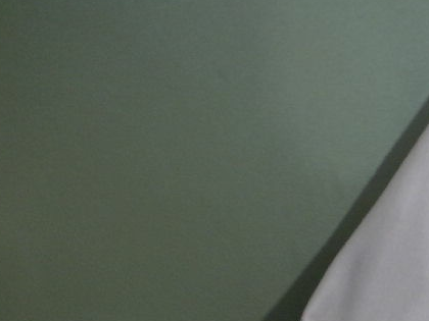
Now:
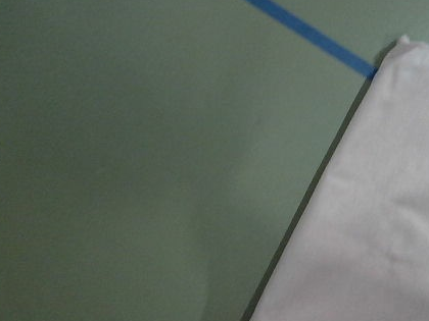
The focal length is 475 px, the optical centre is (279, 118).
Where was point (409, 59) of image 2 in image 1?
out of view
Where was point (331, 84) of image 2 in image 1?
out of view
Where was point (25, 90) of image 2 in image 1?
out of view
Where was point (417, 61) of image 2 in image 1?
out of view
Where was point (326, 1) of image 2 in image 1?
out of view
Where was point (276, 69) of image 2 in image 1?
out of view
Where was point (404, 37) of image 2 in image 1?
out of view
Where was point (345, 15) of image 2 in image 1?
out of view
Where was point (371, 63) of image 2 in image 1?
out of view
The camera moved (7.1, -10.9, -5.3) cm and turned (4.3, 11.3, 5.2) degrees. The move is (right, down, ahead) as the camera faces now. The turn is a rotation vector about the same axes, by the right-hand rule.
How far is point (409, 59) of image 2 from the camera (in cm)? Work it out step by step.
Same point in image 1: out of view, so can't triangulate
Estimated depth ≈ 31.7 cm
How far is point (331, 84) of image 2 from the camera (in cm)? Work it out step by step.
Same point in image 1: out of view, so can't triangulate
Estimated depth ≈ 30.2 cm
